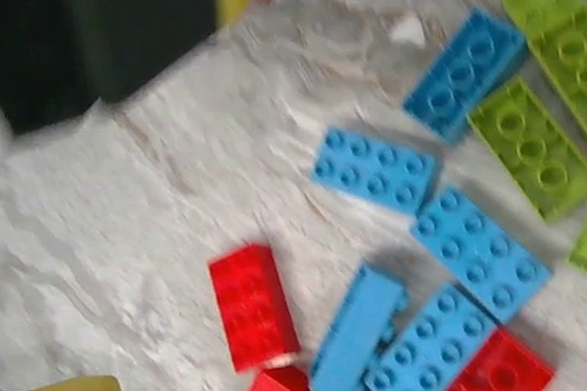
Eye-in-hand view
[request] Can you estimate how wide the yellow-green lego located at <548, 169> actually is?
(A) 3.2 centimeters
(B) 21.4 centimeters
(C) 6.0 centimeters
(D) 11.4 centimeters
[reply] (A) 3.2 centimeters
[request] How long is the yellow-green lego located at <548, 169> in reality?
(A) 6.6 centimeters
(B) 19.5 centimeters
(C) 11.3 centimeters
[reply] (A) 6.6 centimeters
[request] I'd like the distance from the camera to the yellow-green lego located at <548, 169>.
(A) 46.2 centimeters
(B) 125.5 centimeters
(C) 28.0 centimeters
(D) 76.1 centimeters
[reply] (C) 28.0 centimeters
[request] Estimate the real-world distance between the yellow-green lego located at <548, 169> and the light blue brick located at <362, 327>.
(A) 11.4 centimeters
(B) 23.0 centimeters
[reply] (A) 11.4 centimeters
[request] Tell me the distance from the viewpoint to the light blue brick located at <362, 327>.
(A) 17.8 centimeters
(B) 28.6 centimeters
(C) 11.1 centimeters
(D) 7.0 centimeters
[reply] (B) 28.6 centimeters
